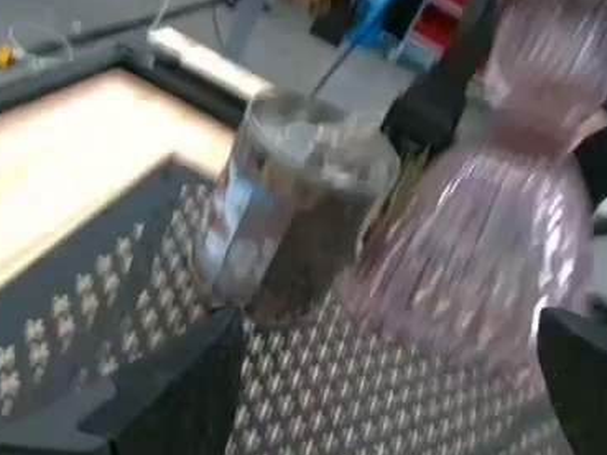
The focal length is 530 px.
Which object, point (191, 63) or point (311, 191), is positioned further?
point (191, 63)

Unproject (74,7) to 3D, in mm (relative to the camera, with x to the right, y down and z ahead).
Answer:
(-1159, -1124, 2842)

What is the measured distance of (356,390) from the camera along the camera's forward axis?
25.6cm

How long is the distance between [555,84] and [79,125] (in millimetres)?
530

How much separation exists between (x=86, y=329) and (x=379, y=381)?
0.138 metres

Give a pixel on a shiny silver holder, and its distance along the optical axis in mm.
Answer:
(295, 212), 226 mm

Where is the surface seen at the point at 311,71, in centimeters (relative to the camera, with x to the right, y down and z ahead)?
(6.1, -100.4, 346.4)

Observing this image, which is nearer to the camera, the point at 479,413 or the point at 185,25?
the point at 479,413

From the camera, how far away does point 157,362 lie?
0.262 ft

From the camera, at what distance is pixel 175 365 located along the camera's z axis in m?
0.078

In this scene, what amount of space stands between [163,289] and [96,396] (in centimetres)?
19.2

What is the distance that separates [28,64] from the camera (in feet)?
7.484

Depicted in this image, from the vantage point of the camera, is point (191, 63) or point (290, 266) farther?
point (191, 63)

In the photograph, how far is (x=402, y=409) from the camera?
256mm

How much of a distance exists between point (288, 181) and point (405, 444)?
0.133 metres

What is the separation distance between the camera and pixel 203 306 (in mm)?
260

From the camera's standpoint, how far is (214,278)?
260mm

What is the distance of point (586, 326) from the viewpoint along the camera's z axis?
89mm
